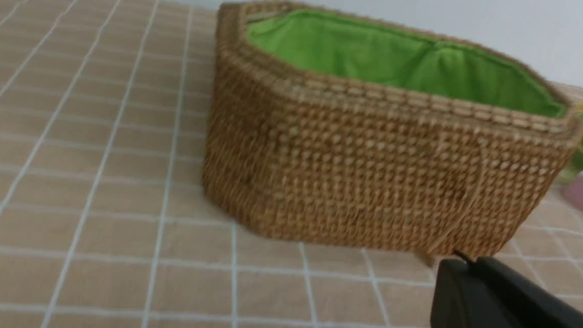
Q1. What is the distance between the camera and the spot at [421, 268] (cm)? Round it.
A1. 34

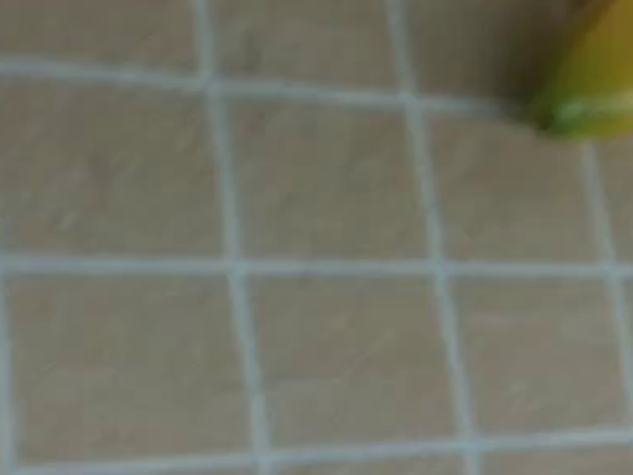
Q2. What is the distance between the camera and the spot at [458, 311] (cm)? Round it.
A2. 33

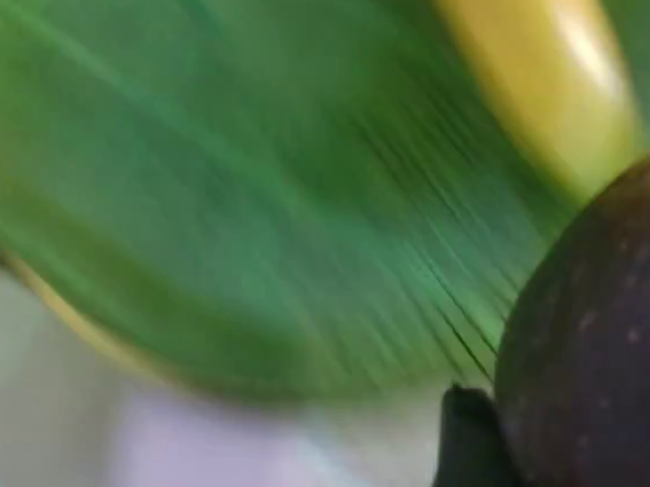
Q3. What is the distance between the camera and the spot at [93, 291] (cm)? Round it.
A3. 24

